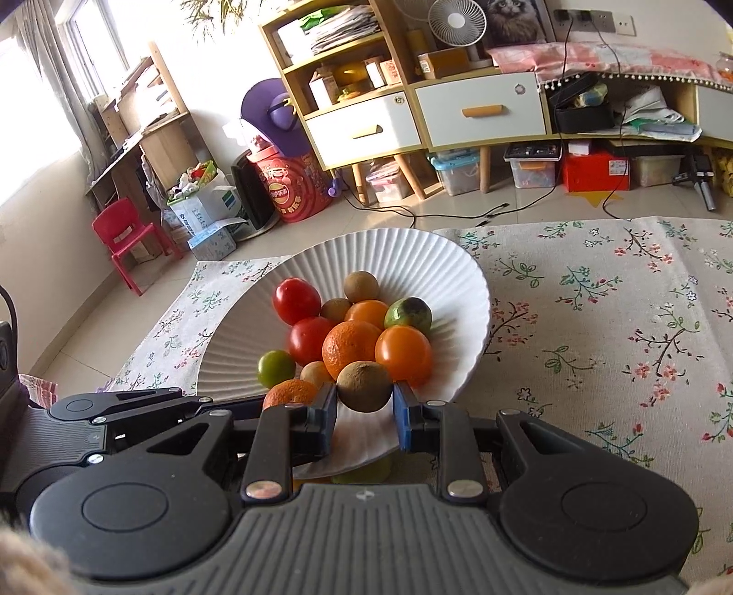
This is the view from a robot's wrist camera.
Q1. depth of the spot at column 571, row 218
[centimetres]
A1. 79.2 centimetres

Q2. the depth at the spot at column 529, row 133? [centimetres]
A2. 80.8 centimetres

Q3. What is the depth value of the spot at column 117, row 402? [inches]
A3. 5.8 inches

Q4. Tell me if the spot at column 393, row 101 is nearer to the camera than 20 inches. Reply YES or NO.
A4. NO

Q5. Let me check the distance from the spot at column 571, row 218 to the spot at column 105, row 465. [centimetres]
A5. 101.4 centimetres

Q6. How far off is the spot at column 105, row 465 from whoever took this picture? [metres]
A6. 0.049 metres

